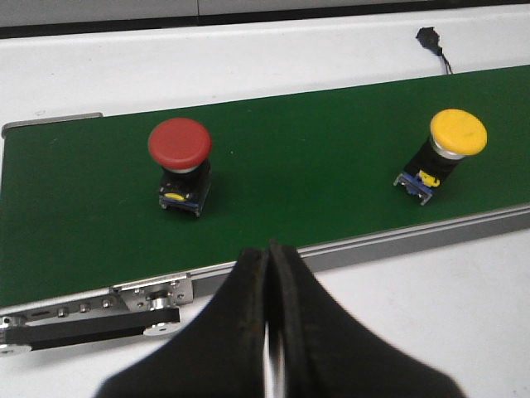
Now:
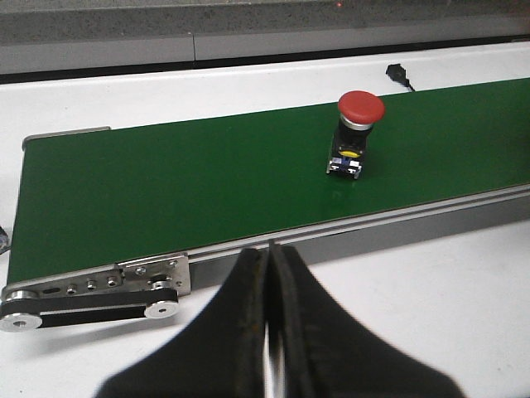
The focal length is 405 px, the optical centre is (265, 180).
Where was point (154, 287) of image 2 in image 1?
[154, 305]
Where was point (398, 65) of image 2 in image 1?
[431, 28]
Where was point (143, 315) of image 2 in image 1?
[142, 334]
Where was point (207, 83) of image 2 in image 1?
[212, 45]
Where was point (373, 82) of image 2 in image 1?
[401, 48]
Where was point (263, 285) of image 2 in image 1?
on the gripper
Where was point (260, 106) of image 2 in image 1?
[272, 76]
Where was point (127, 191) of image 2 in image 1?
[122, 196]
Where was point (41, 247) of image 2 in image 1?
[28, 264]
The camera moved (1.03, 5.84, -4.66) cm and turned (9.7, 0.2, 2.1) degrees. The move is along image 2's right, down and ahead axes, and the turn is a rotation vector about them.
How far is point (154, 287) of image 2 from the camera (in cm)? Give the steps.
Same point in image 1: (154, 305)
Lens distortion: small
Without the rotation = (154, 305) rotated by (-9.7, -0.2, -2.1) degrees = (151, 390)
Parallax in y = 390 - 287 = 103 px
Pixels from centre = 390 - 180 = 210 px
Depth = (focal length · move down - pixels from centre · move ahead) / parallax = (405 · 5.84 - 210 · (-4.66)) / 103 = (2365.2 - (-978.6)) / 103 = 3343.8 / 103 = 32.5 cm
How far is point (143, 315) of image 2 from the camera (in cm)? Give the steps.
Same point in image 1: (142, 334)
Lens distortion: small
Without the rotation = (142, 334) rotated by (-9.7, -0.2, -2.1) degrees = (137, 424)
Parallax in y = 424 - 315 = 109 px
Pixels from centre = 424 - 180 = 244 px
Depth = (focal length · move down - pixels from centre · move ahead) / parallax = (405 · 5.84 - 244 · (-4.66)) / 109 = (2365.2 - (-1137.04)) / 109 = 3502.24 / 109 = 32.1 cm
